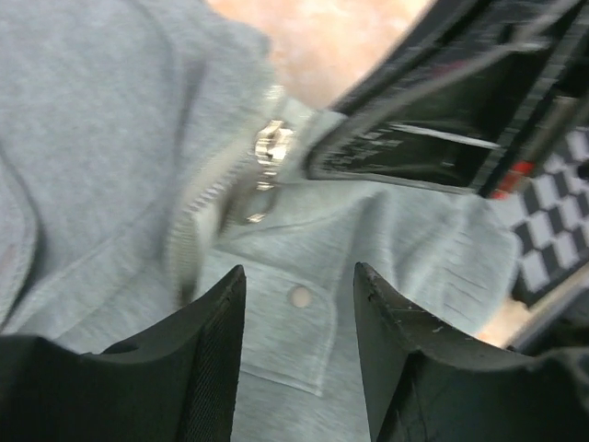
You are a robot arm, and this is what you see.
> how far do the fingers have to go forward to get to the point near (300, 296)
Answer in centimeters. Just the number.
5.9
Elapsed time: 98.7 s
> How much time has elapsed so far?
The elapsed time is 98.7 s.
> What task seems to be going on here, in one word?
Zipping
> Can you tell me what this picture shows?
A close-up of a grey-green fabric item with a metal zipper pull, with two dark gripper fingers at the bottom and a black object at the upper right.
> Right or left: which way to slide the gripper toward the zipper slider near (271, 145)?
left
